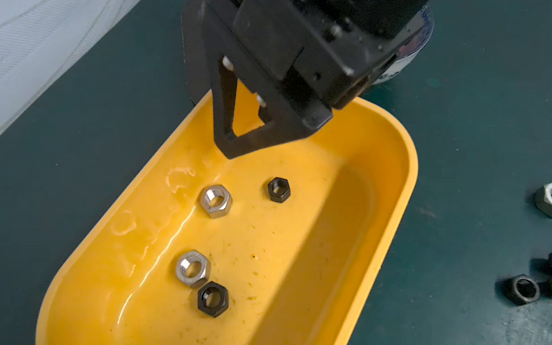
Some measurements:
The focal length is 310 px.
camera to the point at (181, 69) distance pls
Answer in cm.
35.6 cm

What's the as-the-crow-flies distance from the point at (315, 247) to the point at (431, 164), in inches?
5.0 in

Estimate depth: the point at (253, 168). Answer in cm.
28.4 cm

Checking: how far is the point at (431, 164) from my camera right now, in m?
0.279 m

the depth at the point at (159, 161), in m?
0.222 m

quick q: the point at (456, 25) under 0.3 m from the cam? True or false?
false

